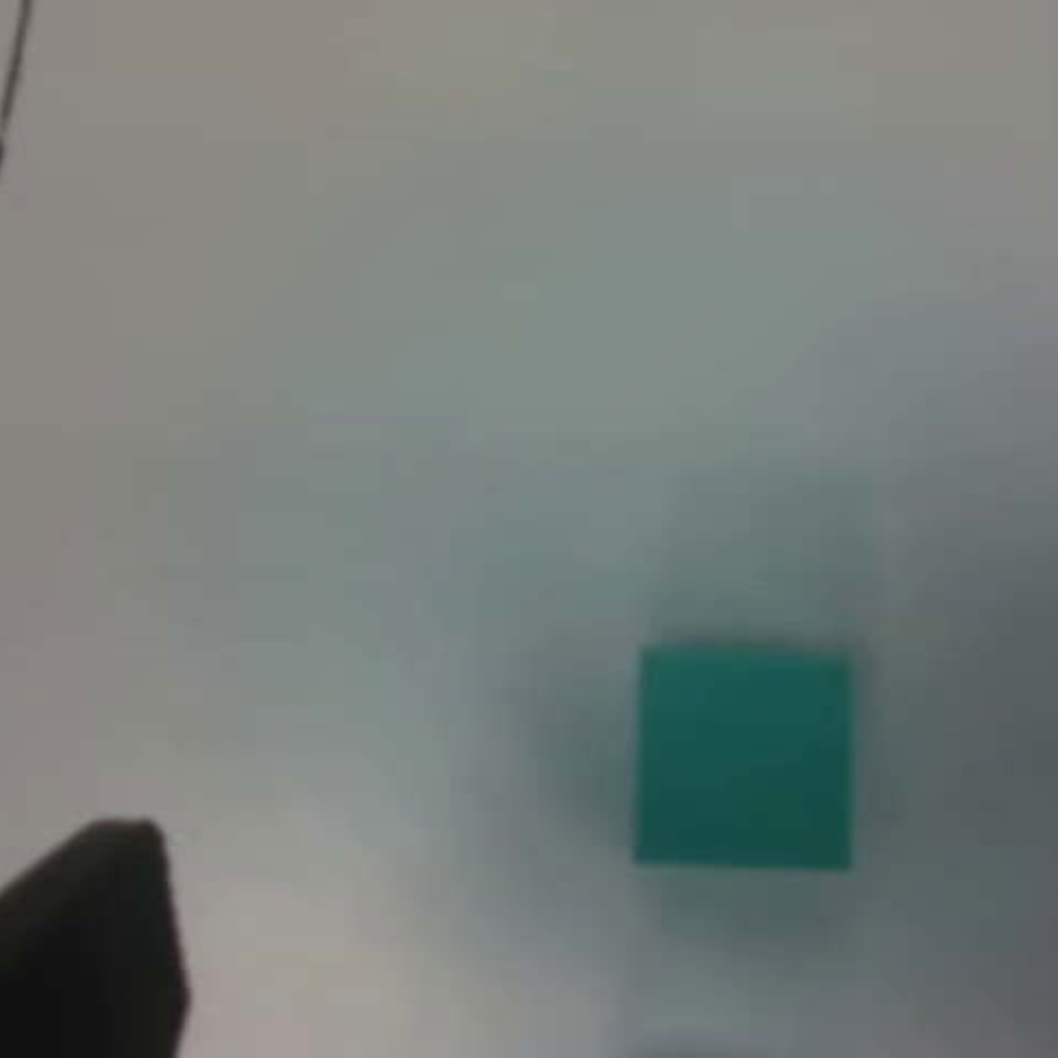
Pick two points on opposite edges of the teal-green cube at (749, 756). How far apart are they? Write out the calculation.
Physical span ≈ 3.8 cm
Edge pixels: (640, 753), (849, 759)
Apparent span = √((849 - 640)² + (759 - 753)²) = 209 px
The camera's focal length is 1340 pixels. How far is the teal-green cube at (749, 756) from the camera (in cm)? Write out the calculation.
Depth = focal length · physical span / apparent span = 1340 · 3.8 / 209 = 24.4 cm
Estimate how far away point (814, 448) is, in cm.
28.4
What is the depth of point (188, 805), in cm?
26.6
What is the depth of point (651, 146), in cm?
30.1
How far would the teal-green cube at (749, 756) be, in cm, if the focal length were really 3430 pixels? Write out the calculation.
Depth = focal length · physical span / apparent span = 3430 · 3.8 / 209 = 62.4 cm
